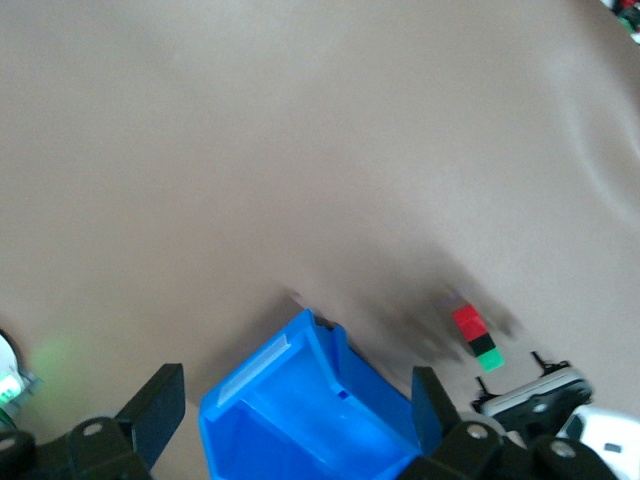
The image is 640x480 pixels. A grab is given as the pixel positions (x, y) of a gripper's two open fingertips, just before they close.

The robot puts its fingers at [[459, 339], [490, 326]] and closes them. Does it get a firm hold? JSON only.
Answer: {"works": true}

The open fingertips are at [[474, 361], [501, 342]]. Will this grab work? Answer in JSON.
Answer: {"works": true}

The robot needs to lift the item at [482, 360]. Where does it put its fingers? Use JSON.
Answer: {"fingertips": [[461, 345], [494, 330]]}

